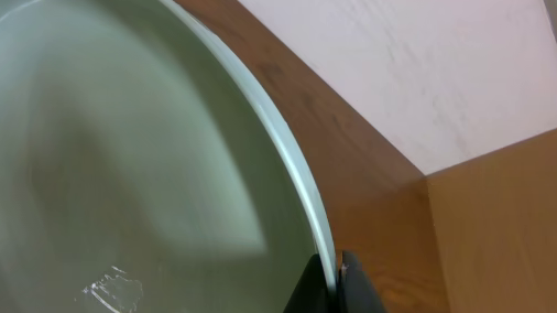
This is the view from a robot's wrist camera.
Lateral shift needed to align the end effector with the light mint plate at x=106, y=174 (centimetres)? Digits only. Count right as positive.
-7.9

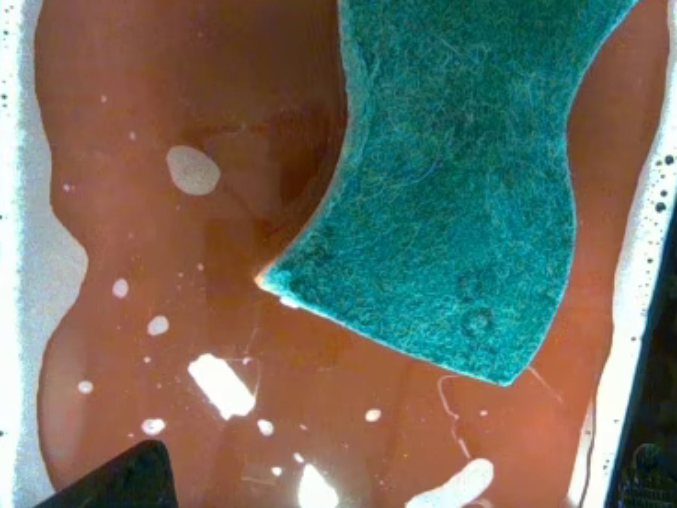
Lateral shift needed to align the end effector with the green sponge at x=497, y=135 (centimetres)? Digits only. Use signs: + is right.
2.2

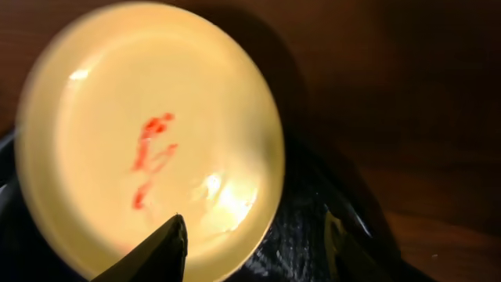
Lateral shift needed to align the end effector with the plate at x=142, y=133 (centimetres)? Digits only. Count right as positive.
-7.7

